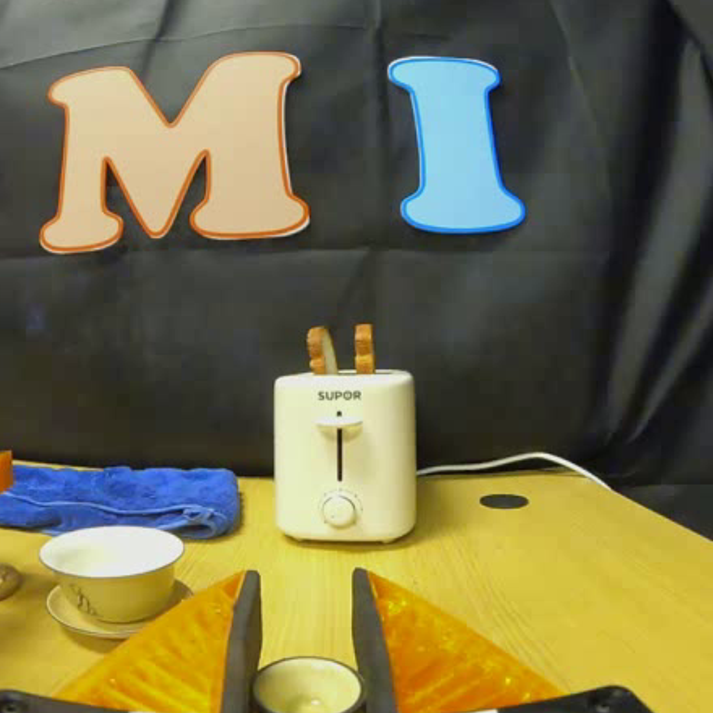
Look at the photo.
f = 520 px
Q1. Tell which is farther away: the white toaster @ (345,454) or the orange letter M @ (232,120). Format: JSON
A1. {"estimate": "orange letter M"}

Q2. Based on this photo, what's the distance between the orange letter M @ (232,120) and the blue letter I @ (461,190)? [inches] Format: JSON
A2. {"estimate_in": 13.0}

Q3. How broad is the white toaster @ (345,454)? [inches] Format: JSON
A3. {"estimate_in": 4.9}

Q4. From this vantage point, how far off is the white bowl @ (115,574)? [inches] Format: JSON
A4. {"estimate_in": 9.7}

